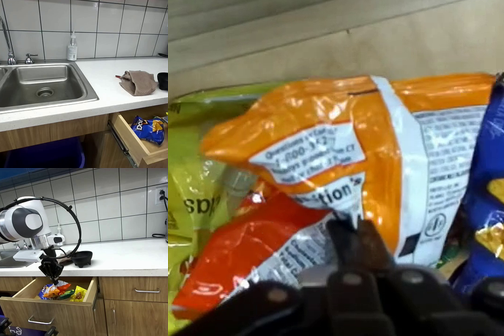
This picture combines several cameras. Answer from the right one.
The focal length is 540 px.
what is distance of the spot at x=286, y=9 to the camera
Use mm.
~178 mm

What is the distance between the camera and the spot at x=418, y=116 in mm?
~177 mm

Let me know the depth of the spot at x=281, y=73. Use mm.
~284 mm

What is the depth value of the spot at x=195, y=143 in mm?
~246 mm

how far between the spot at x=286, y=9 and the spot at x=502, y=240
Use mm.
~129 mm

Between the spot at x=502, y=240 and the spot at x=482, y=316, what's closest to the camera?
The spot at x=482, y=316

Estimate how far from the lens the spot at x=447, y=62 is. Use mm.
~292 mm

